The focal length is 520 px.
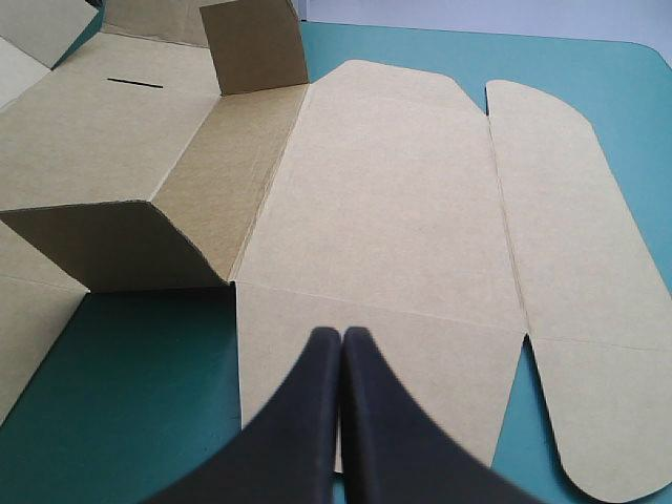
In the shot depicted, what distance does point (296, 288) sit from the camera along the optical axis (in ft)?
1.13

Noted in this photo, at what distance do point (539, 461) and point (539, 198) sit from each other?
0.22 metres

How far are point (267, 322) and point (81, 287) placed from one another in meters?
0.13

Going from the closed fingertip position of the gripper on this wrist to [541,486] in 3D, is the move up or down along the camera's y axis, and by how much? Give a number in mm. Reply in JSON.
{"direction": "down", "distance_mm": 95}

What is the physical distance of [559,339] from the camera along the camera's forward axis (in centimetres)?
32.1

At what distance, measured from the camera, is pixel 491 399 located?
28.9 cm

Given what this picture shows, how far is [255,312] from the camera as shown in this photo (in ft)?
1.07

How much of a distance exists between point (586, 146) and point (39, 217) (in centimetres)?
45.2

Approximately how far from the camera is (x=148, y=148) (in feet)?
1.51

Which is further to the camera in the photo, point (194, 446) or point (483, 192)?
point (483, 192)

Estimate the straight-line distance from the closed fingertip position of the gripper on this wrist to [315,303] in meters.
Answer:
0.21

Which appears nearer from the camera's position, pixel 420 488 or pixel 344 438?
pixel 420 488

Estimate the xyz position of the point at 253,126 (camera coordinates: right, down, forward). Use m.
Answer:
(-0.077, -0.096, 0.492)

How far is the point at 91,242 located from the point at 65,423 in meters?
0.10

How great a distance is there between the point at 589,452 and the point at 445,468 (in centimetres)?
24.6

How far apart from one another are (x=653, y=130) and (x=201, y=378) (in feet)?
1.59

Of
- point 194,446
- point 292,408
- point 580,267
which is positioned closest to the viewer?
point 292,408

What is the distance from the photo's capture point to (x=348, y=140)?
1.591 ft

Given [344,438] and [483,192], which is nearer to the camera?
[344,438]

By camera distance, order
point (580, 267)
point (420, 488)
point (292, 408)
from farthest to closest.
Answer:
point (580, 267), point (292, 408), point (420, 488)

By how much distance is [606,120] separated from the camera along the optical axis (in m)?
0.53

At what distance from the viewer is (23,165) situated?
436 millimetres

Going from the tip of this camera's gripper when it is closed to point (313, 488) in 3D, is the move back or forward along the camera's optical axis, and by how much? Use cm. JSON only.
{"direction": "back", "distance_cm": 6.1}

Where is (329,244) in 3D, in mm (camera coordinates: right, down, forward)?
(-4, 12, 378)

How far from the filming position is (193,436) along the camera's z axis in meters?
0.27

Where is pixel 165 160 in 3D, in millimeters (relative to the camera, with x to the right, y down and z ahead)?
(-146, -58, 449)

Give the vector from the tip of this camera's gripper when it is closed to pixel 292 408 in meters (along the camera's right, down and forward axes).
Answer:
(-0.008, -0.003, -0.039)
